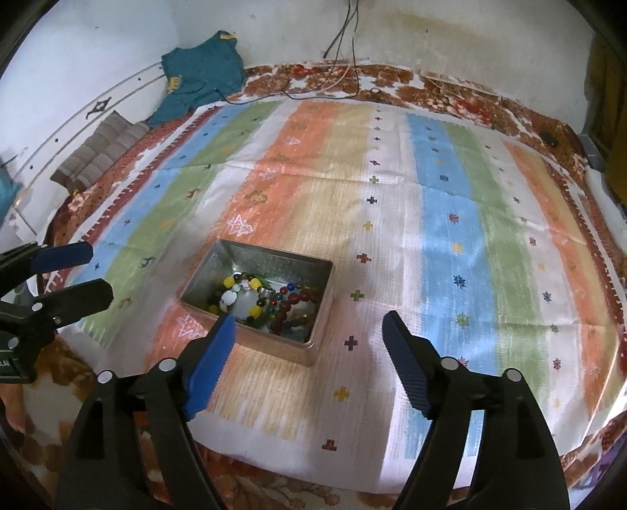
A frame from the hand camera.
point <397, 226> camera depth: 0.34 m.
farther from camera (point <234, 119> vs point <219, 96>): Point <219, 96>.
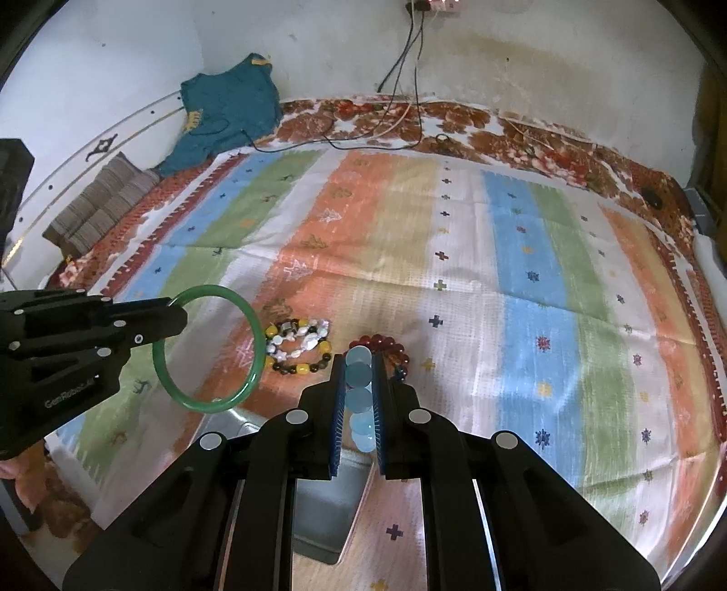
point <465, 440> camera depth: 0.07 m.
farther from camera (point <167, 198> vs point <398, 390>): Point <167, 198>.
